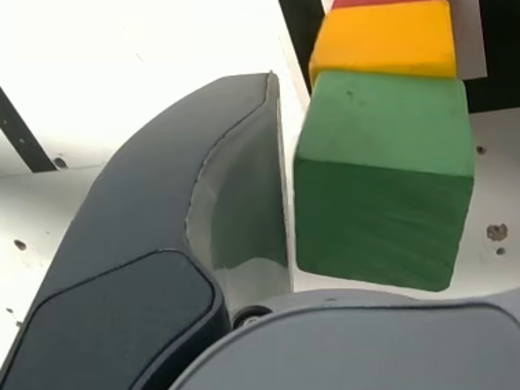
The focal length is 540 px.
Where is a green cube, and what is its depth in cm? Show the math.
Location: (384, 161)
Opposite edges: (294, 174), (472, 187)
Span in pixels = √((472 - 294)² + (187 - 174)²) = 178 px
True span ≈ 3.8 cm
Depth = focal length × true span / span in pixels = 540 × 3.8 / 178 = 11.5 cm
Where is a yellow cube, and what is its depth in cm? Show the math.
Location: (397, 39)
Opposite edges: (314, 46), (451, 38)
Span in pixels = √((451 - 314)² + (46 - 38)²) = 137 px
True span ≈ 4.0 cm
Depth = focal length × true span / span in pixels = 540 × 4.0 / 137 = 15.8 cm
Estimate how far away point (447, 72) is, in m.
0.142
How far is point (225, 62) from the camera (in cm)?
25.5
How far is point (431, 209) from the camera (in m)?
0.116
